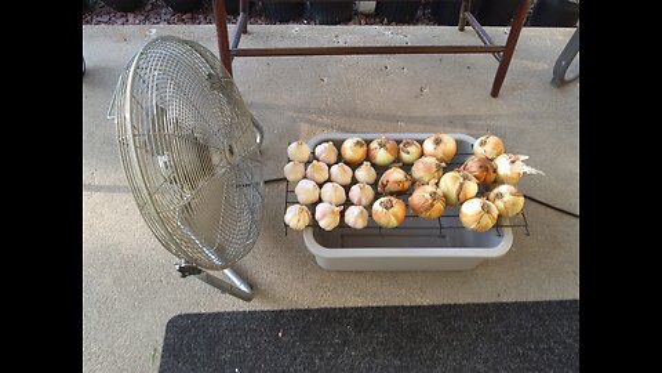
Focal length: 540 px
<question>Is the curved chrome fan frame farther from the camera than the onion at pixel <512, 167>, or is it the other way around?</question>
<answer>The onion</answer>
<question>Distance of the fan base stand at pixel <219, 283> relative to the onion at pixel <512, 167>?</question>
<answer>73 centimetres</answer>
<question>Report the depth value at pixel <269, 67>.</question>
<answer>190 centimetres</answer>
<question>How far would I have to move to get from the curved chrome fan frame at pixel <192, 158> to pixel <173, 162> in a straight line?</question>
<answer>6 centimetres</answer>
<question>Judging by depth only, is pixel <173, 162> nearer to the viewer than the fan base stand? Reply YES or NO.</question>
<answer>YES</answer>
<question>From the camera, how far is pixel <497, 163>?</question>
<answer>130 centimetres</answer>
